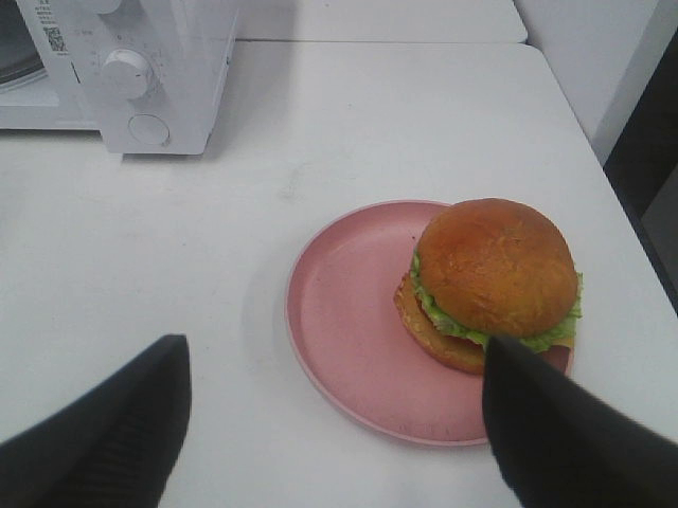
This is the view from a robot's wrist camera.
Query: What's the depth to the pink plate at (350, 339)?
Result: It's 0.391 m away.
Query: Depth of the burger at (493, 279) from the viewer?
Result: Roughly 0.314 m.
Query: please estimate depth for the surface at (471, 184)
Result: That's 0.520 m.
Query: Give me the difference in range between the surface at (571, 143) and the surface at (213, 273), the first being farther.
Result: That's about 0.125 m.
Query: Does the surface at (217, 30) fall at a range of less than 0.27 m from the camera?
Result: no
